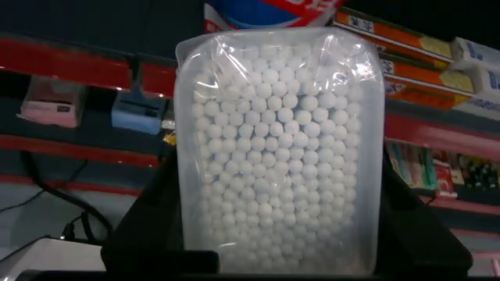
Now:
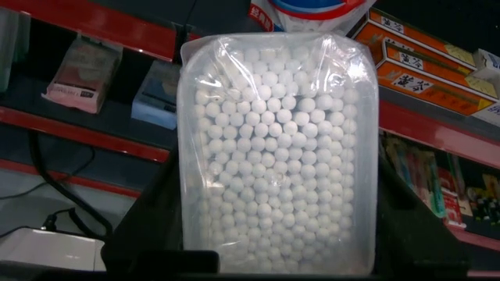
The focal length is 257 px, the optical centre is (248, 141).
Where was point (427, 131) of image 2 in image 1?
[404, 131]
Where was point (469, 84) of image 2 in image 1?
[443, 82]
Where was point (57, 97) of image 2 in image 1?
[33, 115]
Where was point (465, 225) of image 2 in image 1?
[456, 194]
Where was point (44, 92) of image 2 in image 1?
[19, 112]
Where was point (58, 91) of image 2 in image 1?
[33, 109]
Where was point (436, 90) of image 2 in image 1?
[410, 90]
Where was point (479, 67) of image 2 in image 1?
[456, 58]
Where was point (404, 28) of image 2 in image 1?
[374, 26]
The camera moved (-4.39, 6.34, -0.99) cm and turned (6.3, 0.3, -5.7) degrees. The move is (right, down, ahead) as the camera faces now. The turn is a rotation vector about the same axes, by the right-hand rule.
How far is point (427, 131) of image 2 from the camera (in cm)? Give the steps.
Match in image 1: (404, 131)
Lens distortion: small
With the camera's turn undone = (404, 131) rotated by (-6.3, -0.3, 5.7) degrees = (402, 175)
Shift in y = 175 − 131 = 44 px
Pixels from centre = 175 − 141 = 34 px
Depth = (focal length × move down − pixels from centre × move ahead) / shift = (257 × 6.34 − 34 × (-0.99)) / 44 = (1629.38 − (-33.66)) / 44 = 1663.04 / 44 = 37.8 cm
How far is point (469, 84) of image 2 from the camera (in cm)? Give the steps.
Match in image 1: (443, 82)
Lens distortion: small
With the camera's turn undone = (443, 82) rotated by (-6.3, -0.3, 5.7) degrees = (441, 130)
Shift in y = 130 − 84 = 46 px
Pixels from centre = 130 − 141 = -11 px
Depth = (focal length × move down − pixels from centre × move ahead) / shift = (257 × 6.34 − (-11) × (-0.99)) / 46 = (1629.38 − 10.89) / 46 = 1618.49 / 46 = 35.2 cm
